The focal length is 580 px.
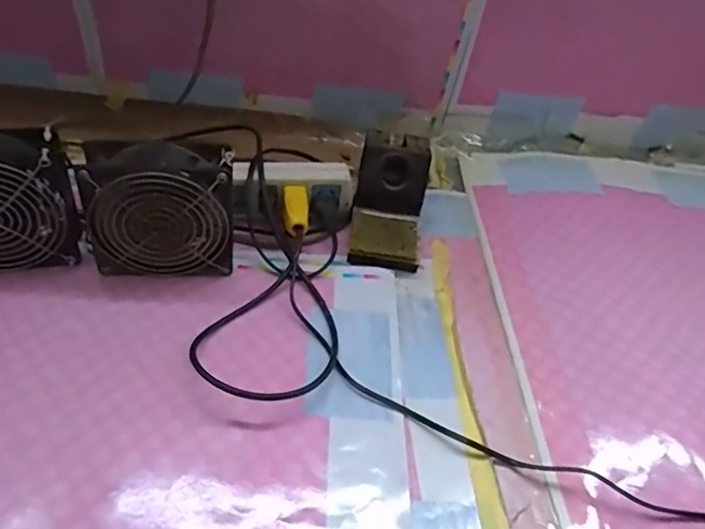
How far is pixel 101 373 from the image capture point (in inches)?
17.28

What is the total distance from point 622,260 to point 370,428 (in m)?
0.32

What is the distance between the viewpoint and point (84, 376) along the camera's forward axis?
43.5 centimetres

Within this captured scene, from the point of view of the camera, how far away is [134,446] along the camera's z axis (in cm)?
40.4

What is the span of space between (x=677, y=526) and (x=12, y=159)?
57.0 centimetres

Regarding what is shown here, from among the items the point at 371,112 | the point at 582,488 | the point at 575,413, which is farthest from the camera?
the point at 371,112

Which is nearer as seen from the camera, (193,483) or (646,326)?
(193,483)

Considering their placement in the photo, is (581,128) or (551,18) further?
(581,128)

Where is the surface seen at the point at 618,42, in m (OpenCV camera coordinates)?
(0.304, -0.256, 0.685)

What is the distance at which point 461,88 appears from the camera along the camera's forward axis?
685 mm

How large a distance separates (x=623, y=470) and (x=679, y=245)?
0.952 feet

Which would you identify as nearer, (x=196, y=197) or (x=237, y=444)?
(x=237, y=444)

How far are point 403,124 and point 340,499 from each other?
464 millimetres

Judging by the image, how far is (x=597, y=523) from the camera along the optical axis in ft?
1.36

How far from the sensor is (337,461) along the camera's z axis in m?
0.42

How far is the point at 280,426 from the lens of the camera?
1.418 feet

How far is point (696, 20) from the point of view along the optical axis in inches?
26.47

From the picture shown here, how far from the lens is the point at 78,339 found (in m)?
0.46

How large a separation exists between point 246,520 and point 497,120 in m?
0.54

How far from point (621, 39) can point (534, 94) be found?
0.11m

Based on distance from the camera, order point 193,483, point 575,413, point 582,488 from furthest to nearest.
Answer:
point 575,413, point 582,488, point 193,483

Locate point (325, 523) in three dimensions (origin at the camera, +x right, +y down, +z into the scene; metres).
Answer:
(-0.018, 0.174, 0.388)

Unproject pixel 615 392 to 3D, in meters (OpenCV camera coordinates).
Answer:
(0.214, 0.105, 0.487)
